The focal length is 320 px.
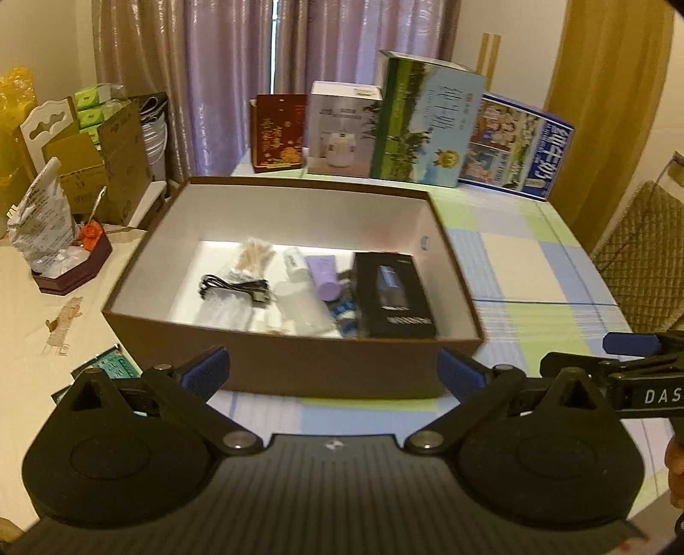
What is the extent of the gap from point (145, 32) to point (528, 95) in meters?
1.692

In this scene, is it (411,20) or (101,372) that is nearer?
(101,372)

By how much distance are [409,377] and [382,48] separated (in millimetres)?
1425

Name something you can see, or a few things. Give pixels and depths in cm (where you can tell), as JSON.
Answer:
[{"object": "brown open box", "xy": [295, 367], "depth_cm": 26.8}, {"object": "chair", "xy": [641, 255]}, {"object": "purple tube", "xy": [325, 277], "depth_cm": 38.6}, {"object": "black cable", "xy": [235, 287]}, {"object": "black product box", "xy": [393, 294], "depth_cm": 34.5}, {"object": "small dark tray", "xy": [73, 273], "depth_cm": 68.7}]

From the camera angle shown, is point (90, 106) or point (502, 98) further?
point (90, 106)

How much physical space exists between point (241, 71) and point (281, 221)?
1.247 m

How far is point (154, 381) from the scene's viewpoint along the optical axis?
8.1 cm

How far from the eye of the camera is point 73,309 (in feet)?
2.146

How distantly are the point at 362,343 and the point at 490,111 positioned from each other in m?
0.615

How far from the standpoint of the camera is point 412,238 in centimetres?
47.3

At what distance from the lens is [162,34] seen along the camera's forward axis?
3.376ft

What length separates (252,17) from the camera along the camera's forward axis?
106.2cm

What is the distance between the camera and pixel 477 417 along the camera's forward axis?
66mm

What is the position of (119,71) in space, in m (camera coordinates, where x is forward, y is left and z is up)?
(1.176, 1.169, 1.082)

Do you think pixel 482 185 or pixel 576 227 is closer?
pixel 482 185

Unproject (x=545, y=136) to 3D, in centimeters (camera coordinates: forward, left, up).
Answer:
(58.3, -49.8, 31.7)

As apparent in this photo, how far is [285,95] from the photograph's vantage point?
542 mm

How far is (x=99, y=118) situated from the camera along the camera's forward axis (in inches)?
35.69
